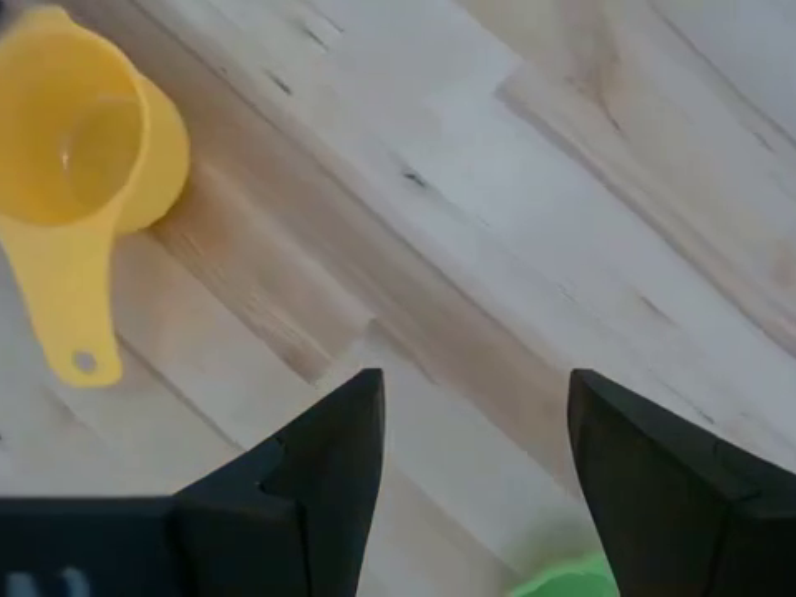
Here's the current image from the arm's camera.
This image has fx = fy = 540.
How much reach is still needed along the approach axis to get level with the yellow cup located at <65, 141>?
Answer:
Roughly 6.5 in.
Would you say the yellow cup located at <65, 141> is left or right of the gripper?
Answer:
I'd say left.
